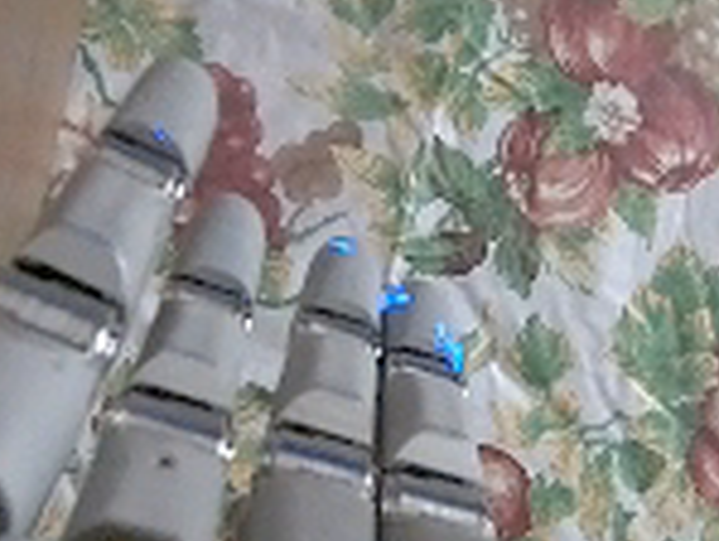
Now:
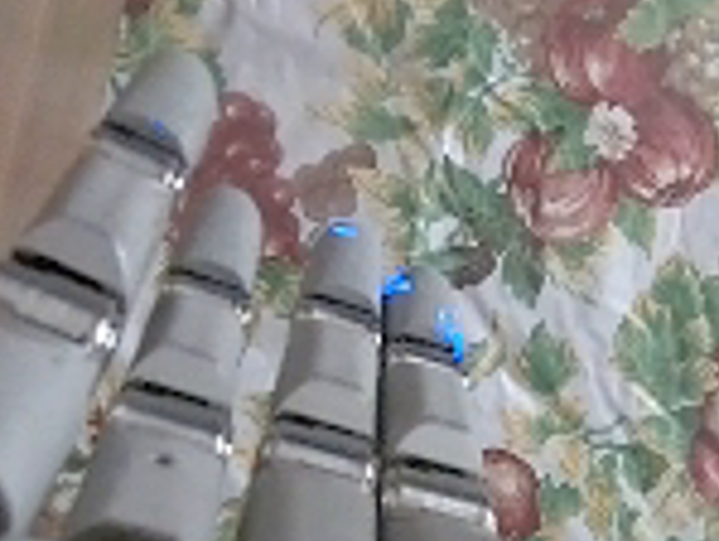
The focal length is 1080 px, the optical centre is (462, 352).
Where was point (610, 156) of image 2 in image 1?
[611, 139]
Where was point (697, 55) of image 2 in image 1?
[705, 32]
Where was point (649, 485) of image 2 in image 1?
[645, 485]
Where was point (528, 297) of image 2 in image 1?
[522, 286]
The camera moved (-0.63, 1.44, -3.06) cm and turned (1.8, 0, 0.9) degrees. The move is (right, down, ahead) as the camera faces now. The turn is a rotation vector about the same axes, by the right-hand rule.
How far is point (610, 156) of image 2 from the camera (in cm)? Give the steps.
Same point in image 1: (611, 139)
Lens distortion: small, but non-square pixels can throw off triangulation
Depth by eye ≈ 61.6 cm
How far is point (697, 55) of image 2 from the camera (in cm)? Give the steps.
Same point in image 1: (705, 32)
Lens distortion: small, but non-square pixels can throw off triangulation
Depth by eye ≈ 62.5 cm
